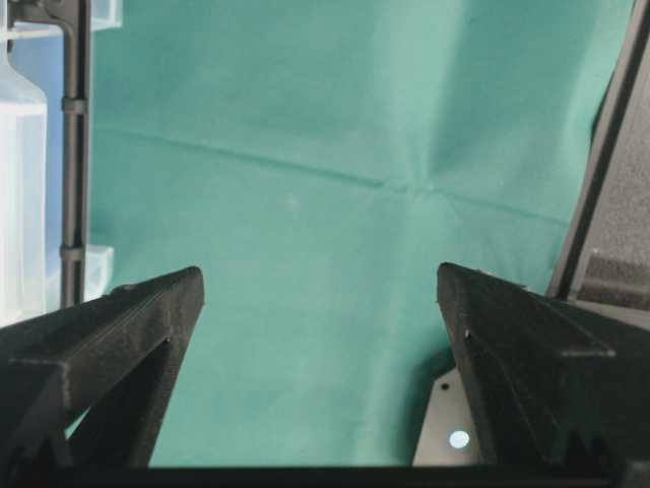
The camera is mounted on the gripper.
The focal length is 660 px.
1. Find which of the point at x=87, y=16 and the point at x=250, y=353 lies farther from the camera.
The point at x=250, y=353
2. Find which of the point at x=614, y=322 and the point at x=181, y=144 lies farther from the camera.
The point at x=181, y=144
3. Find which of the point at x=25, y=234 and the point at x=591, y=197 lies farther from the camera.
The point at x=591, y=197
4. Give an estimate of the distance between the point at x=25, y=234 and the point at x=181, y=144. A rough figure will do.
Around 162 mm
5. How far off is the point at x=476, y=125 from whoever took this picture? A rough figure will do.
Around 358 mm
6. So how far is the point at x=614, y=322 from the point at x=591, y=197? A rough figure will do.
Around 285 mm
